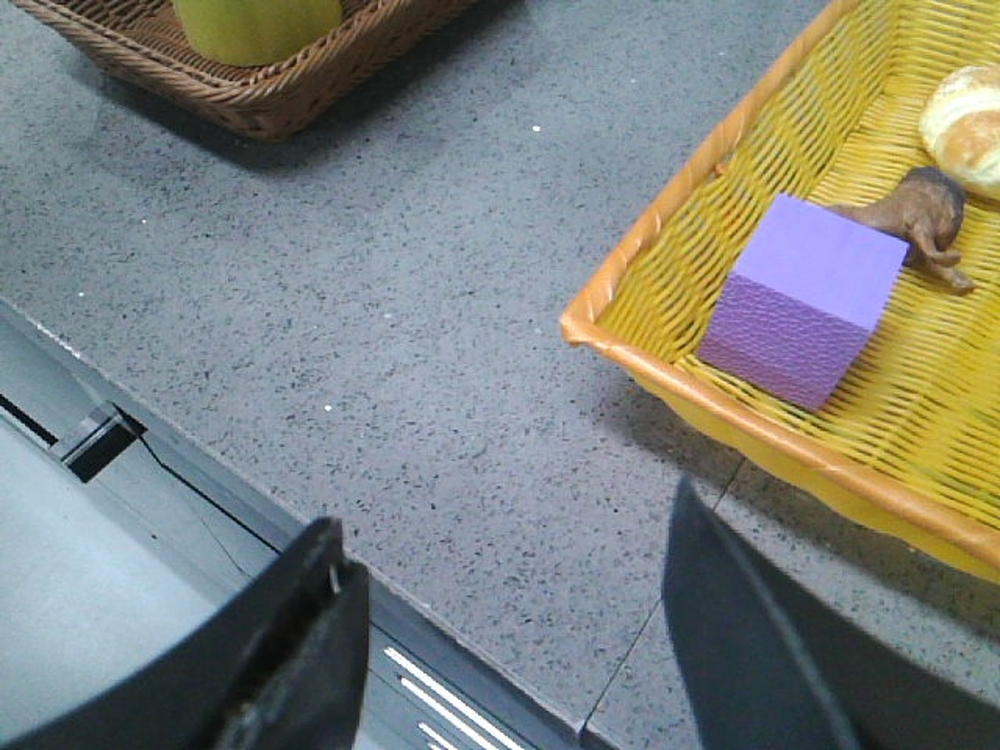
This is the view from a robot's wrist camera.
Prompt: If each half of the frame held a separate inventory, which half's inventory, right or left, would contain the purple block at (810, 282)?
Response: right

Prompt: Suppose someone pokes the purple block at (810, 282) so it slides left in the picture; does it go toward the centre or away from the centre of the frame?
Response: toward the centre

